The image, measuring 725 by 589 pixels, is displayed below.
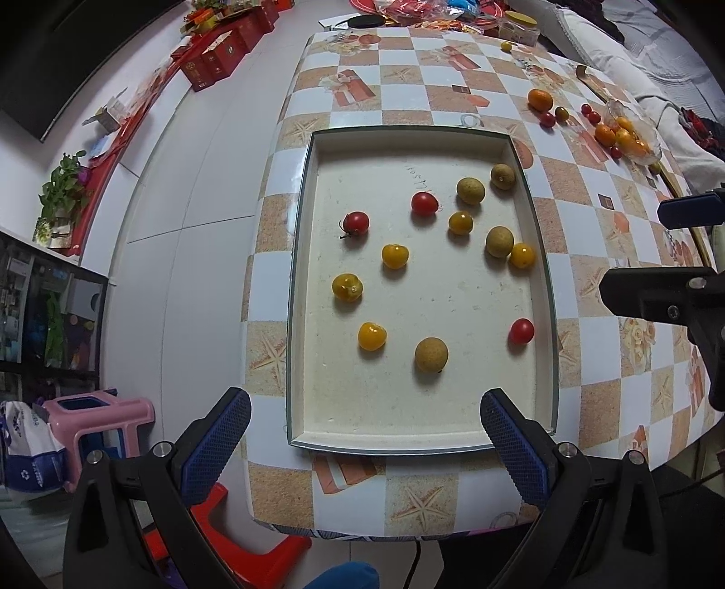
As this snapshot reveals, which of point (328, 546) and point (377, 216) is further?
point (328, 546)

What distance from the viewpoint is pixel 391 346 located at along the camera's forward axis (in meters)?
0.225

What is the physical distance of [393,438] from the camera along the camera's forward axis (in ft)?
0.688

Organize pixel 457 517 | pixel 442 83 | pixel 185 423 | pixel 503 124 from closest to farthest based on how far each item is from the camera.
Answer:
pixel 457 517 < pixel 503 124 < pixel 442 83 < pixel 185 423

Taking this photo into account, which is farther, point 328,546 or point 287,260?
point 328,546

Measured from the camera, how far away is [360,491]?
0.666 ft

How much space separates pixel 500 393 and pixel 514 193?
0.231 metres

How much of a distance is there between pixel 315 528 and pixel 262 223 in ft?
0.993

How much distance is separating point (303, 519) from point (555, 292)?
320mm

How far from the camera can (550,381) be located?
0.609 ft

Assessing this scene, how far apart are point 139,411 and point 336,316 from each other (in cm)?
106.6

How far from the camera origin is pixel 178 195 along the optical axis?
1.011 meters

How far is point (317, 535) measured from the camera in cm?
19.6

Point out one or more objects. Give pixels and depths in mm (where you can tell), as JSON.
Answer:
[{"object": "pink stool", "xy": [104, 421]}, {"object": "shallow white tray", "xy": [421, 439], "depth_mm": 205}]

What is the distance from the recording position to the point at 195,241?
945 millimetres

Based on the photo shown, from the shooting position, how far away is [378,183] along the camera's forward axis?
0.256m

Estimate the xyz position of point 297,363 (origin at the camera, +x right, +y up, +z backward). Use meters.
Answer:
(-0.054, -0.043, -0.214)

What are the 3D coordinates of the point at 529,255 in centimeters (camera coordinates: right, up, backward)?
(14.6, 4.8, -21.3)
